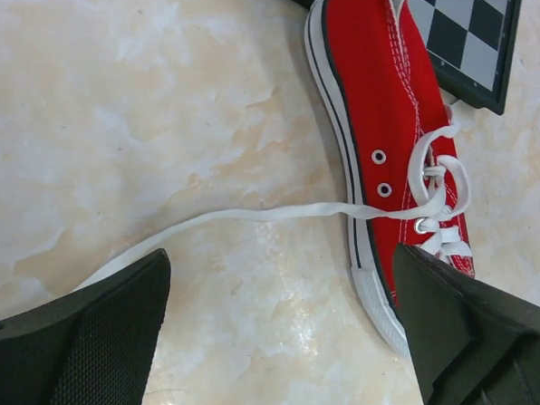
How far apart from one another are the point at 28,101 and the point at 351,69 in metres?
0.169

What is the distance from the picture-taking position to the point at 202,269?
22.6 cm

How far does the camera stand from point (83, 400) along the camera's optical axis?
0.087 meters

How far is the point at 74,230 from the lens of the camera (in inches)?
8.00

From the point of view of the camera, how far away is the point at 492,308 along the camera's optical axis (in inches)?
3.24

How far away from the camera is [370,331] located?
10.42 inches

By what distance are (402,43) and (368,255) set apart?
0.406 ft

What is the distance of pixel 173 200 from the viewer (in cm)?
22.3

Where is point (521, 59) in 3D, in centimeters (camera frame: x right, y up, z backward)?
(23.5, 13.4, -35.3)

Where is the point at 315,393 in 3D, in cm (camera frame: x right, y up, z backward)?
(2.9, -12.1, -24.5)

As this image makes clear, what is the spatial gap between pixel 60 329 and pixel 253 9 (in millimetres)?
231

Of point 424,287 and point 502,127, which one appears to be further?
point 502,127

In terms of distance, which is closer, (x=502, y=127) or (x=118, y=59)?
(x=118, y=59)

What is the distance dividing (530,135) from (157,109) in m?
0.328

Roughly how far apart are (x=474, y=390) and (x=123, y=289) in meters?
0.091

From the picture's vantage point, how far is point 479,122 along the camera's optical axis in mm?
324

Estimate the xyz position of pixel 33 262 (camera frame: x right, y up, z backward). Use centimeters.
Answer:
(-11.6, -2.9, -19.5)

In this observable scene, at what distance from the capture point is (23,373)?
6.7 cm

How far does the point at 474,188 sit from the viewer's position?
1.031 feet

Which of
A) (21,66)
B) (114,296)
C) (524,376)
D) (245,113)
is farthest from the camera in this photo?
(245,113)

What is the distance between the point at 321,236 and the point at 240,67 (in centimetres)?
11.9

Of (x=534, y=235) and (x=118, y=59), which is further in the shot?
(x=534, y=235)

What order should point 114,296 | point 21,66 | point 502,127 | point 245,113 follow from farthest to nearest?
1. point 502,127
2. point 245,113
3. point 21,66
4. point 114,296
